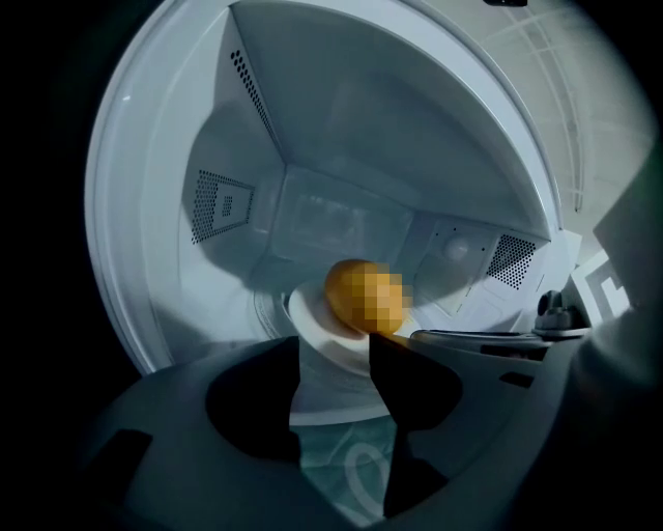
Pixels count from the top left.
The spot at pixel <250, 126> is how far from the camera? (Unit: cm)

8.2 centimetres

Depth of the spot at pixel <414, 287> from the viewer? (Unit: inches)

10.9 inches

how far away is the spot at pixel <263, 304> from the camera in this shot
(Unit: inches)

6.4 inches

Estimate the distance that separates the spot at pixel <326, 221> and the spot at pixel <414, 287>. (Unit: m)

0.214 metres

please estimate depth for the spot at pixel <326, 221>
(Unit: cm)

30.1 centimetres

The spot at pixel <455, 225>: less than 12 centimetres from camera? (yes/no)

no

